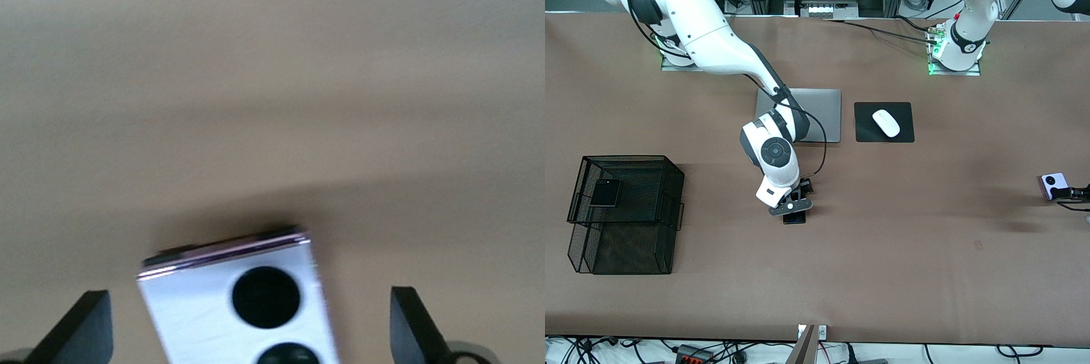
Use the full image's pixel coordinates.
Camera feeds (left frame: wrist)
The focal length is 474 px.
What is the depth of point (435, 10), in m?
0.184
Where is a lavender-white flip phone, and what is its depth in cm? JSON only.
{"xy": [243, 316], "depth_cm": 20.6}
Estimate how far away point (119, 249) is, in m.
0.212
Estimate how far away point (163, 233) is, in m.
0.211
